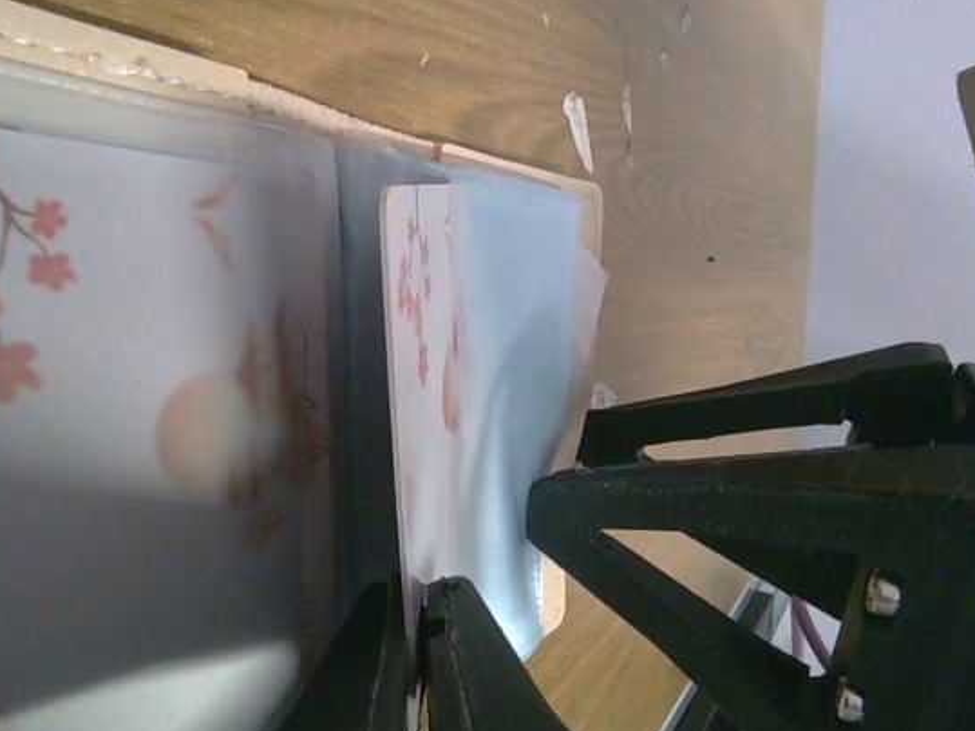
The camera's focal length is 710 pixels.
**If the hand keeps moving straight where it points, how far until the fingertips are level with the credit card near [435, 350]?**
2.9 cm

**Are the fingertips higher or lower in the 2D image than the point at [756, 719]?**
higher

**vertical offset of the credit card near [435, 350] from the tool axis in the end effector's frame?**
up 2.8 cm

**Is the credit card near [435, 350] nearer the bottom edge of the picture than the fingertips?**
no

